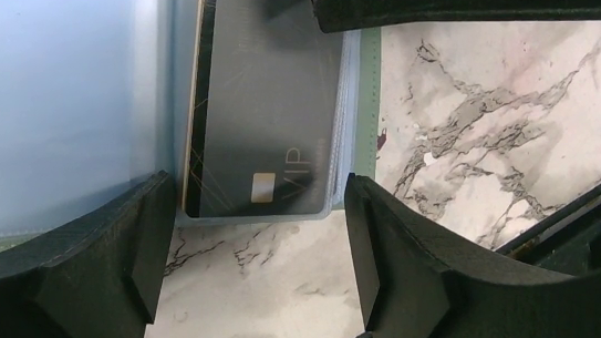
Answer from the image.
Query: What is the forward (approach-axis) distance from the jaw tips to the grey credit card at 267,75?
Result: Around 2.9 centimetres.
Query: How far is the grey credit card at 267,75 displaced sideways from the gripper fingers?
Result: 0.3 centimetres right.
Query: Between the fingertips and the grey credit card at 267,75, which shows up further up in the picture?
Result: The grey credit card at 267,75.
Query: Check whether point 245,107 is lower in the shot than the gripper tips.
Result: No.
